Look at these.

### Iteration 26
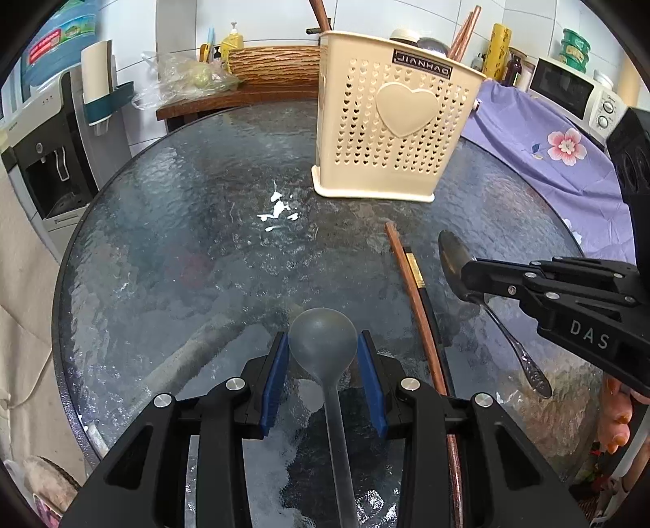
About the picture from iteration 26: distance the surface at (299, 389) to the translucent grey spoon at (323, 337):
1.4 inches

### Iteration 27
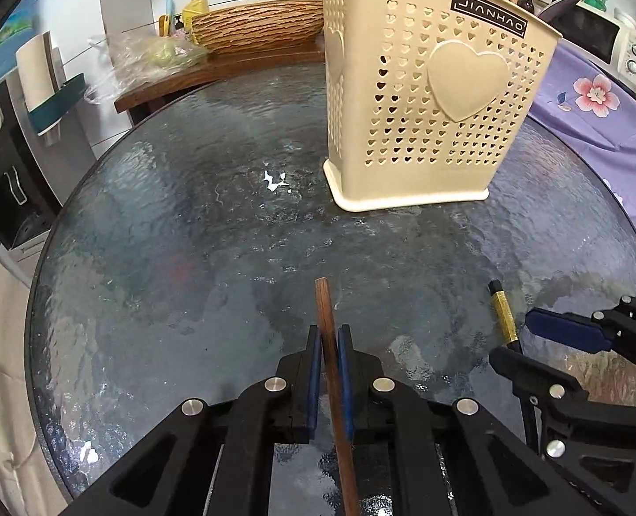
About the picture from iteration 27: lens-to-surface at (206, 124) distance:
10.8 inches
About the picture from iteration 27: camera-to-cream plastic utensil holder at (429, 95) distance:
4.5 inches
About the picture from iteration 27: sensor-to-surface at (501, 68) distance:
3.7 inches
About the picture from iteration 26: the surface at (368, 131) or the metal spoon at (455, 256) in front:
the metal spoon at (455, 256)
